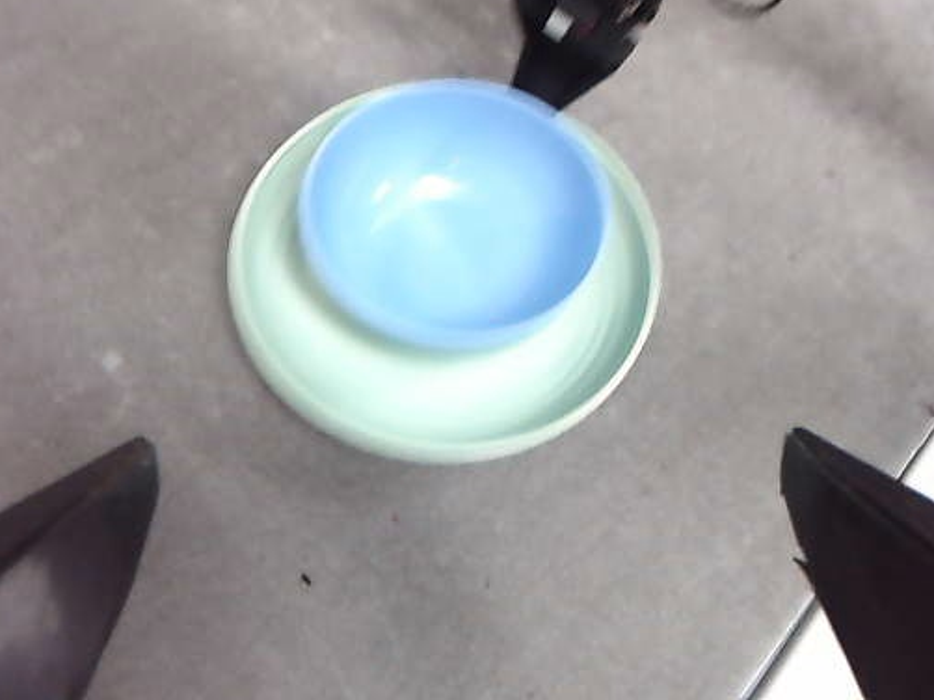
Project the fingertip-to-blue bowl at 453,201 vector onto the approach axis: how long is it, in centimeters?
33.9
How far should the hand move laterally to line up with the blue bowl at 453,201, in centimeters?
left: 1.2
Robot, how far forward along the gripper's pointing direction is the green plate at 387,397 from your fingertips, in centimeters?
23.0
How much left-right adjustment before the fingers are lined up with the green plate at 387,397, in centimeters?
left: 4.0
